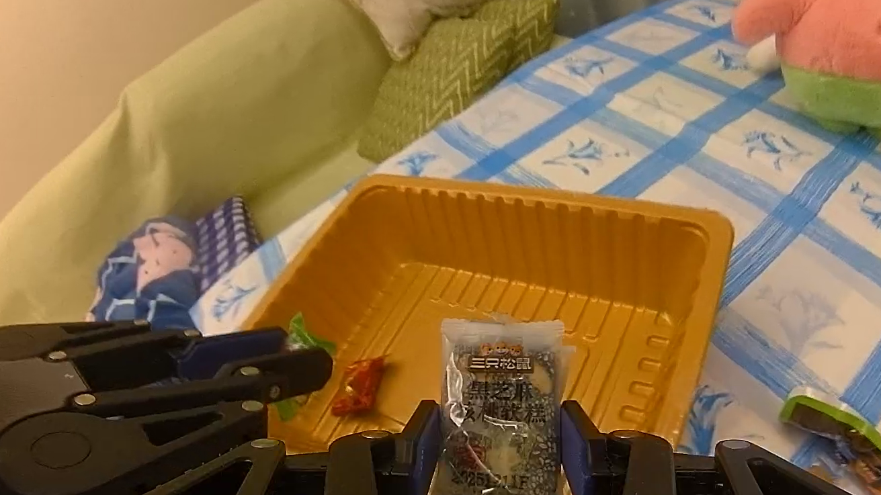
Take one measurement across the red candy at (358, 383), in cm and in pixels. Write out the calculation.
True span ≈ 3.8 cm
Opposite edges: (350, 416), (365, 360)
Span in the image = √((365 − 350)² + (416 − 360)²) = 58 px
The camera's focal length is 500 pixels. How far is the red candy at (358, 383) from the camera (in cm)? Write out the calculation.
Distance from the camera = focal length × true span / span in the image = 500 × 3.8 / 58 = 32.8 cm
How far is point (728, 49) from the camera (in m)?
0.482
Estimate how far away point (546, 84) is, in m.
0.517
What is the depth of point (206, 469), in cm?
7.4
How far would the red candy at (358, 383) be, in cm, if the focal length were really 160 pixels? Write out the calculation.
Distance from the camera = focal length × true span / span in the image = 160 × 3.8 / 58 = 10.5 cm
